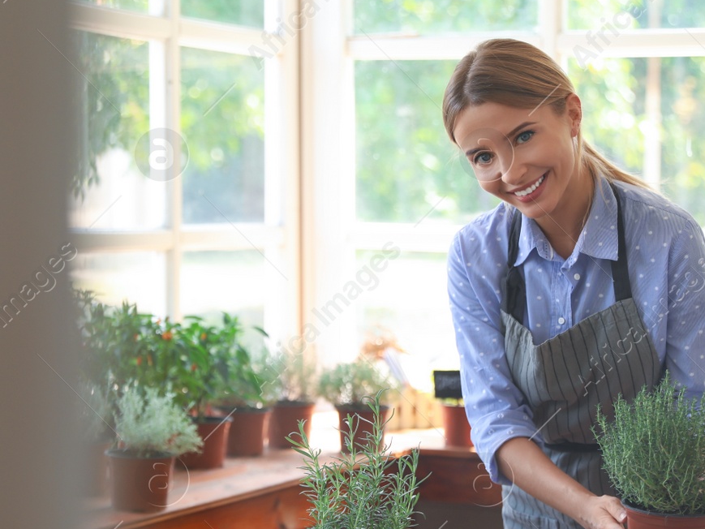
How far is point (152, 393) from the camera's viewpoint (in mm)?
2416

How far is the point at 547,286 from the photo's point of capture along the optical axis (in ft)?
6.13

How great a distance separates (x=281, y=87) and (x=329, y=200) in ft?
1.20

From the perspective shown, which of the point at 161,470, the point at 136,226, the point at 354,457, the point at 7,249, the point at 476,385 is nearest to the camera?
the point at 7,249

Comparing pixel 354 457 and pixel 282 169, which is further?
pixel 282 169

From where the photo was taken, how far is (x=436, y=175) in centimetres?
332

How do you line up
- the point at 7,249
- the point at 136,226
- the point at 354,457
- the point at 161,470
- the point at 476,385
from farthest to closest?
the point at 136,226
the point at 161,470
the point at 476,385
the point at 354,457
the point at 7,249

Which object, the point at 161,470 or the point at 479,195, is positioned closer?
the point at 161,470

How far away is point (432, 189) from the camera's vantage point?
3.33 m

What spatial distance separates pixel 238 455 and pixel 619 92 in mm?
1447

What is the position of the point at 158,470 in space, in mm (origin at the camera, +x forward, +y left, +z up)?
(2219, 395, -419)

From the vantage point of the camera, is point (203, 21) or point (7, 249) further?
point (203, 21)

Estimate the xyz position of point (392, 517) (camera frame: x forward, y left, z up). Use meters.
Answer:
(1.31, -0.05, -0.30)

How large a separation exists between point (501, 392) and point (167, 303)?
128 cm

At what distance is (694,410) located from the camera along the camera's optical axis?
1.42 m

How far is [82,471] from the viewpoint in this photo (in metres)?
0.30

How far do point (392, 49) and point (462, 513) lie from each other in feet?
4.57

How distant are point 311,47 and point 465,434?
4.19 ft

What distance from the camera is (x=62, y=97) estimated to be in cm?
29

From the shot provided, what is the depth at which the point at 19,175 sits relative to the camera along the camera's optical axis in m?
0.29

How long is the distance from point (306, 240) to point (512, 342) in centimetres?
159

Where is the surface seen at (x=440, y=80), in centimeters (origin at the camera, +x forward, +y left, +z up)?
(330, -26, 54)

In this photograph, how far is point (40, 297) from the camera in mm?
296
